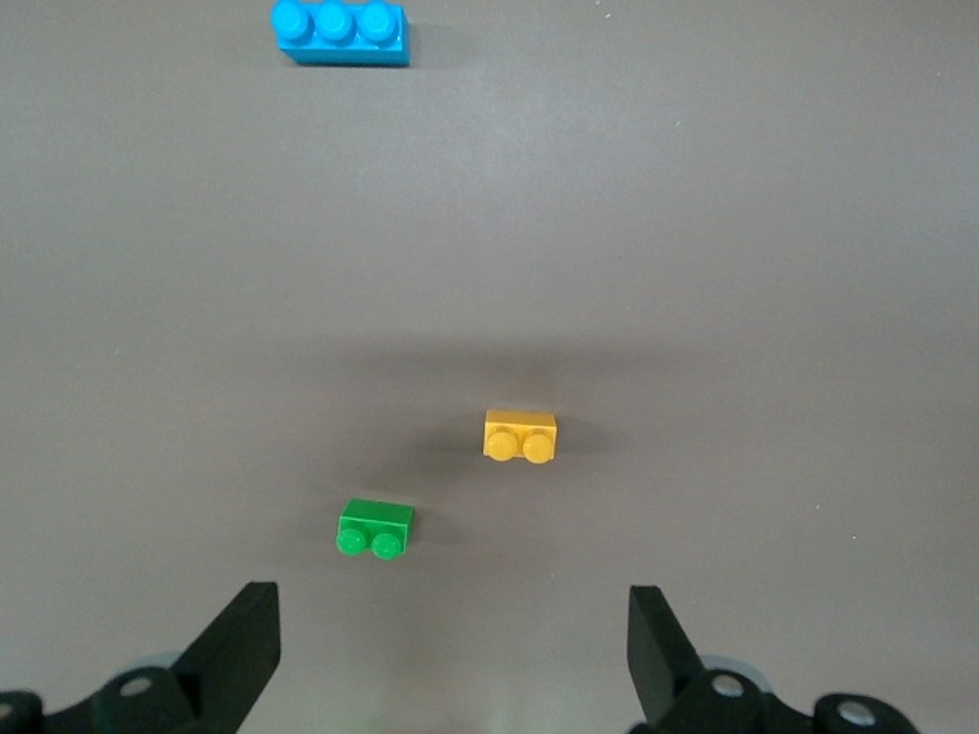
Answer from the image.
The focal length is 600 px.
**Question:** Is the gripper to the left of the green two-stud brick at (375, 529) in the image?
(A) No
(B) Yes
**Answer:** (A)

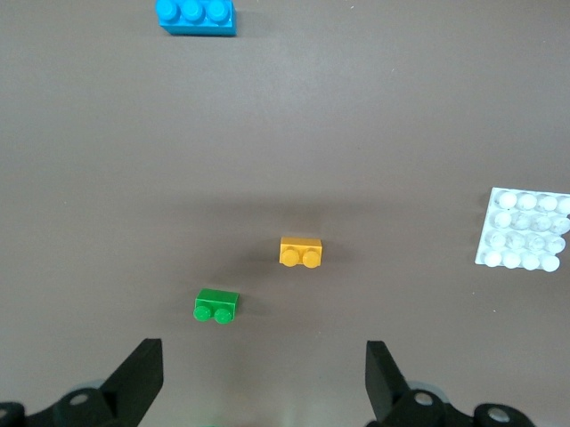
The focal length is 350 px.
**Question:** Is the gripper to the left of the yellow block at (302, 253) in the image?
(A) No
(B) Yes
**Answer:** (B)

